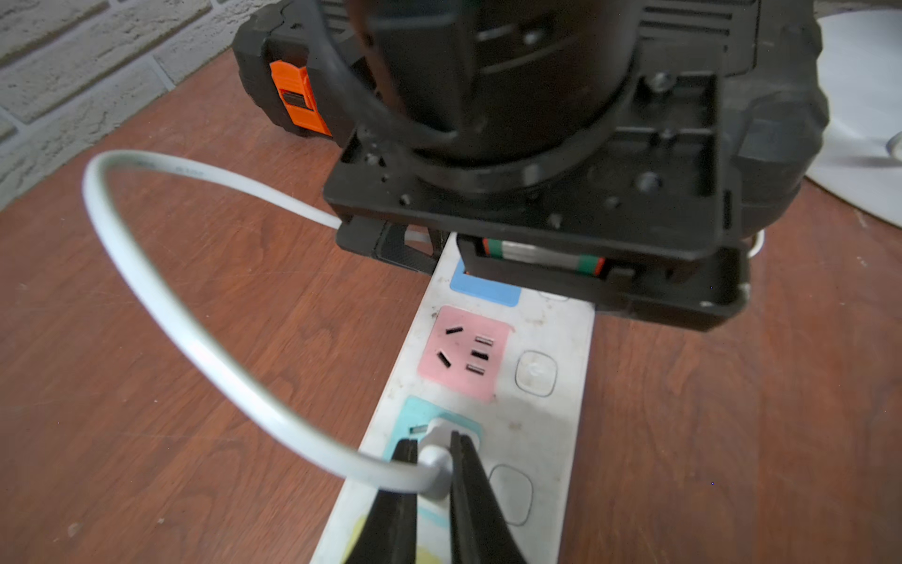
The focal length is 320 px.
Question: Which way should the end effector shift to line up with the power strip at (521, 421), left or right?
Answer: right

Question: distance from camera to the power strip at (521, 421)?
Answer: around 0.120 meters

